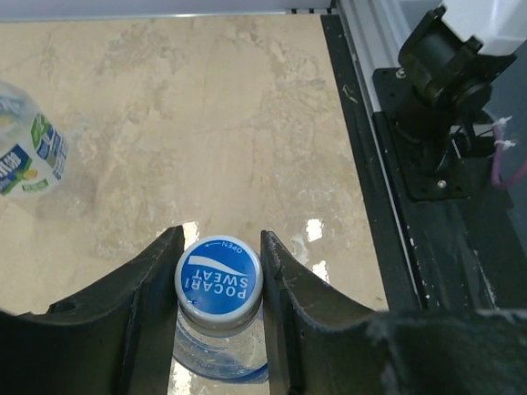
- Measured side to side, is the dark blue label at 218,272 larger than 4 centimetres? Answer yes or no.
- no
